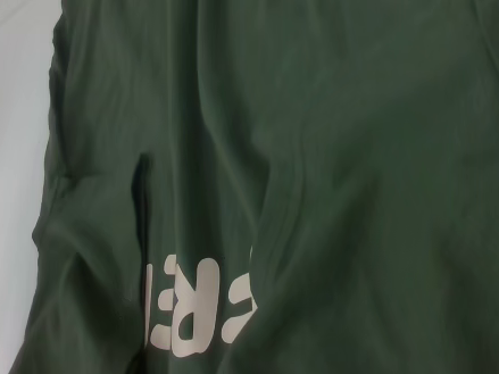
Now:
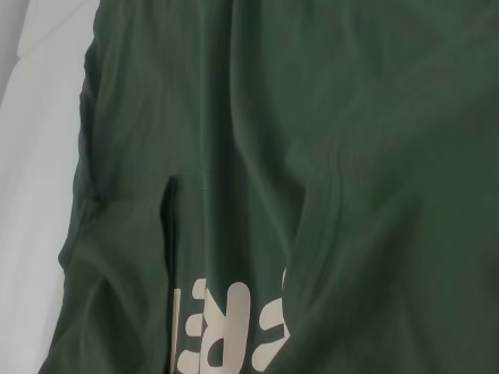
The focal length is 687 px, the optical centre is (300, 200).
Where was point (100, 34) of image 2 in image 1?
[68, 9]
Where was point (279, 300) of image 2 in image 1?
[246, 275]
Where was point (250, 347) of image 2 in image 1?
[220, 320]
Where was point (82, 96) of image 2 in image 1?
[51, 72]
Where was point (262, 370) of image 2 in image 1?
[230, 341]
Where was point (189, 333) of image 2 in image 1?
[161, 307]
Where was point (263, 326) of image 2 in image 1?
[231, 300]
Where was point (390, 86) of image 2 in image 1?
[351, 66]
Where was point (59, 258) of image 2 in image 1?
[33, 236]
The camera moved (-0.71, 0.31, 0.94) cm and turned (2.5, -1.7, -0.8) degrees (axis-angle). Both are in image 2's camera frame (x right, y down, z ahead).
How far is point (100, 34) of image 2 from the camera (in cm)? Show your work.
Match in image 1: (68, 9)
Lens distortion: small
With the camera's turn undone = (68, 9) rotated by (-2.5, 1.7, 0.8) degrees = (95, 40)
Shift in y = 40 - 34 = 6 px, too small to triangulate
Estimated depth ≈ 63.1 cm
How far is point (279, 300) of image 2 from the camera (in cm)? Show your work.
Match in image 1: (246, 275)
Lens distortion: small
With the camera's turn undone = (246, 275) rotated by (-2.5, 1.7, 0.8) degrees = (265, 305)
Shift in x = 265 - 279 = -14 px
Pixels from centre = 265 - 300 = -35 px
Depth = (focal length × move right - pixels from centre × move ahead) / shift = (687 × (-0.71) - (-35) × 0.94) / (-14) = (-487.77 - (-32.9)) / (-14) = -454.87 / (-14) = 32.5 cm
